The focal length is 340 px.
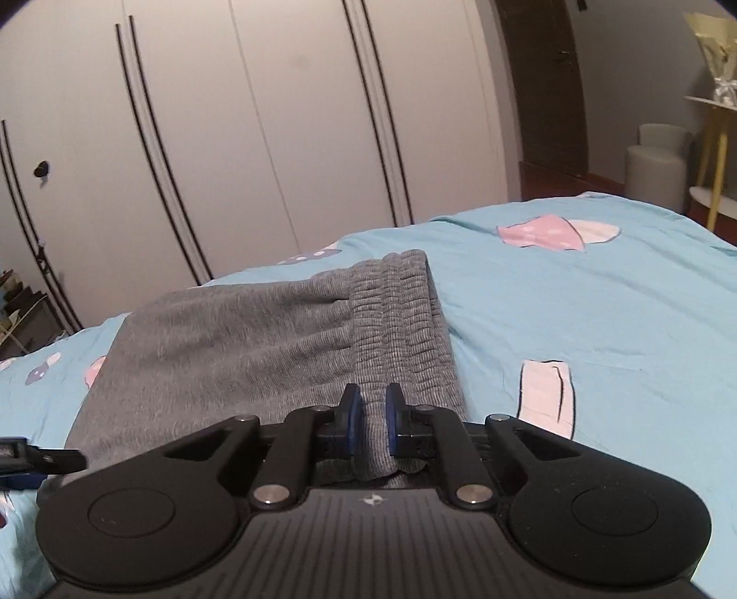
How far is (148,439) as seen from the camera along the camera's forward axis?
0.170m

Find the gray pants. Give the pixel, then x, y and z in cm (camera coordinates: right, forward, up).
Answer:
(221, 341), at (-11.6, 25.3, -3.2)

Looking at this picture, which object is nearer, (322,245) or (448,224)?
(448,224)

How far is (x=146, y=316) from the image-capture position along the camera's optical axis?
0.952ft

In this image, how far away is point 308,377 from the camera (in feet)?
0.638

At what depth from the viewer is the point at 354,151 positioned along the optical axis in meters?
1.112

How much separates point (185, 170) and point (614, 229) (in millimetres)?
1261

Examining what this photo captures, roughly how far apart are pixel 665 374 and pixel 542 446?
17.4 centimetres

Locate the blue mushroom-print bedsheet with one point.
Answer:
(599, 332)

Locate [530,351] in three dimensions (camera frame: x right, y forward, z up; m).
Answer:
(0.113, 0.219, -0.036)

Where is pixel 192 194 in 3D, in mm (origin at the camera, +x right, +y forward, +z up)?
(-648, 1106, 389)

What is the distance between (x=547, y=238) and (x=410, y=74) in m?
0.952

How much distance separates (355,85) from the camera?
3.260ft

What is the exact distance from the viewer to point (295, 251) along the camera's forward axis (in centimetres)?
127.3

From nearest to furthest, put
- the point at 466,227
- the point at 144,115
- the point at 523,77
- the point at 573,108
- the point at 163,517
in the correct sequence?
the point at 163,517 < the point at 466,227 < the point at 144,115 < the point at 573,108 < the point at 523,77

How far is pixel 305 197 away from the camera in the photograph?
3.856 ft

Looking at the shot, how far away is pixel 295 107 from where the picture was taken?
1.010 meters

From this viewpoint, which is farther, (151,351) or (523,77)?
(523,77)

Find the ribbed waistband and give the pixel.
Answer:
[396,323]

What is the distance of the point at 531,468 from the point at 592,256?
0.305 m
